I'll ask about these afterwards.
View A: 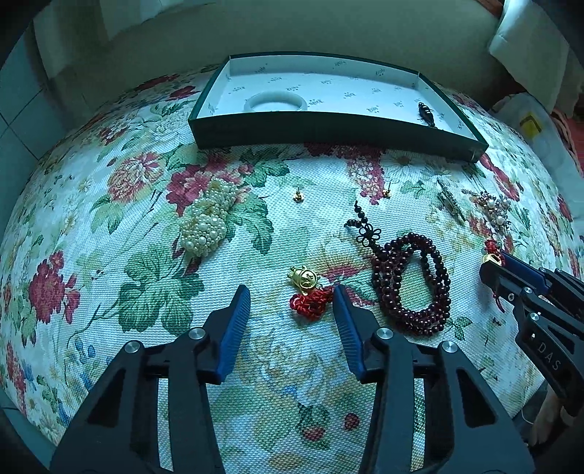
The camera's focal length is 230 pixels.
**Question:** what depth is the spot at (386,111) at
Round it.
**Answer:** 24 cm

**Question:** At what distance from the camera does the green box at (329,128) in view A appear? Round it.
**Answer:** 18 cm

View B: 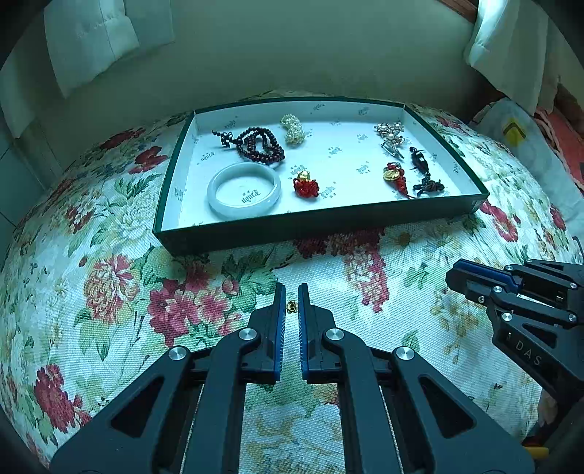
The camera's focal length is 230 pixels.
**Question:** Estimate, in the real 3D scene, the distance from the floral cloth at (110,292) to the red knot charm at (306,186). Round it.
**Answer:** 20 cm

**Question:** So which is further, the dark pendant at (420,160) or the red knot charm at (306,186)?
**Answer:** The dark pendant

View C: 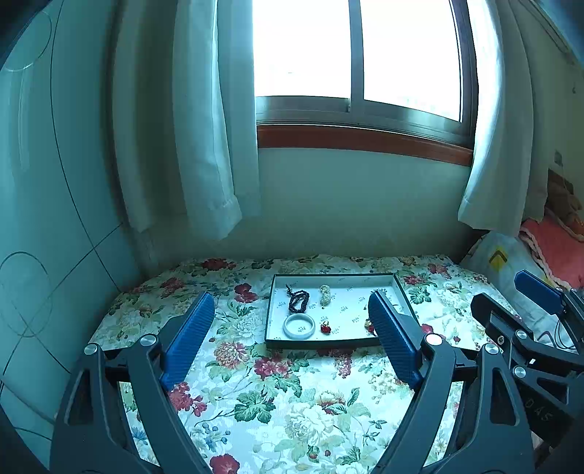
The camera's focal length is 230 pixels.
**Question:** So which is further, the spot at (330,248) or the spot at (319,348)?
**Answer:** The spot at (330,248)

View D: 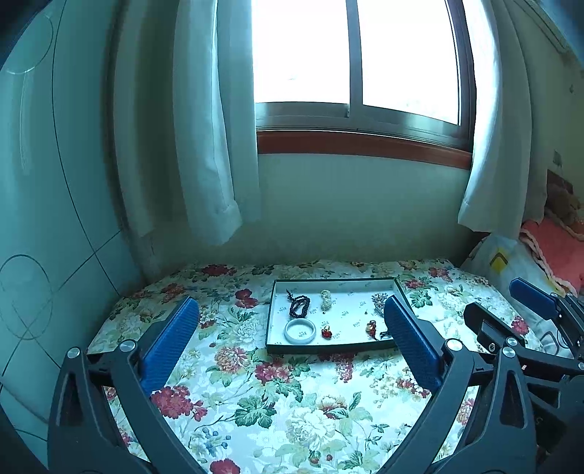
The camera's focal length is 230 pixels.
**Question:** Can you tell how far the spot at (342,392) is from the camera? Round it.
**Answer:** 32 cm

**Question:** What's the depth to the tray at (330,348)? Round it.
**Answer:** 39 cm

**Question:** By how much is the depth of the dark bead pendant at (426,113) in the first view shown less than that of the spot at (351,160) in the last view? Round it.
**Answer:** 43 cm

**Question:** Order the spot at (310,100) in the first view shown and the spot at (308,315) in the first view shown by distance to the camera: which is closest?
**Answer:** The spot at (308,315) in the first view shown

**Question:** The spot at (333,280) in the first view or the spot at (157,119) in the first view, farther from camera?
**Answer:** The spot at (157,119) in the first view

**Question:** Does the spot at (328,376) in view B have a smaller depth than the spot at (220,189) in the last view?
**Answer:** Yes

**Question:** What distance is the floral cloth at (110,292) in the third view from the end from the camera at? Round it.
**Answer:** 15 cm

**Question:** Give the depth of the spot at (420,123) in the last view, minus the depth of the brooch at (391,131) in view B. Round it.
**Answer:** 43 cm

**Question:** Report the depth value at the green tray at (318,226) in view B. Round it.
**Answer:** 17 cm

